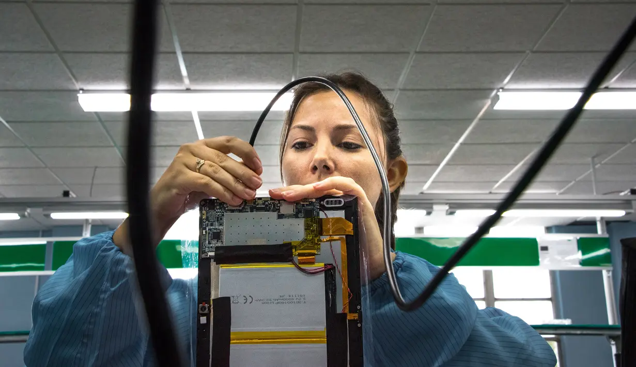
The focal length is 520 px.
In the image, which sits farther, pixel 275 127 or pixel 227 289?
pixel 275 127

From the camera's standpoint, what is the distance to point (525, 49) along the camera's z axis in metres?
3.12

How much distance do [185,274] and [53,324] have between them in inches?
7.2

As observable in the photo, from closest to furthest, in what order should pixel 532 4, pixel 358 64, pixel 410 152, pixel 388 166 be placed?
pixel 388 166 < pixel 532 4 < pixel 358 64 < pixel 410 152

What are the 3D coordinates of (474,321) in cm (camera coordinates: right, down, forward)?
(22, 20, 74)

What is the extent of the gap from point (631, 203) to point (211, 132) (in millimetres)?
3637

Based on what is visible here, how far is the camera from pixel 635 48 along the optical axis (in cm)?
313

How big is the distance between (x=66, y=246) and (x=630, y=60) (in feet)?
14.1

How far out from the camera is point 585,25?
290 centimetres

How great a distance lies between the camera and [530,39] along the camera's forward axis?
119 inches

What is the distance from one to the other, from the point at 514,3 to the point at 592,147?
2560mm

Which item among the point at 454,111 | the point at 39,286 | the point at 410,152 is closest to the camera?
the point at 454,111

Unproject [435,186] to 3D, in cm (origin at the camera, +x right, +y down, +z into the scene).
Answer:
(135, 4, 594)

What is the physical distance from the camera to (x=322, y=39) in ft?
9.77

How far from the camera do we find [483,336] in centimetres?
74

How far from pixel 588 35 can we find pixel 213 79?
230cm

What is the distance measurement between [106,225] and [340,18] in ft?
19.1

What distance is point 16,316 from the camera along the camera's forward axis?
286 inches

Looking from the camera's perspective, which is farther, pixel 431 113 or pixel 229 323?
pixel 431 113

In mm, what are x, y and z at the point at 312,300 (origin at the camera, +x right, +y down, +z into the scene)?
(-5, 119, 522)

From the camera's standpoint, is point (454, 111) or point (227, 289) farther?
point (454, 111)

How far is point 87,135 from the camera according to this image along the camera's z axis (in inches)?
167

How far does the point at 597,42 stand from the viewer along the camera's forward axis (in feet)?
10.0
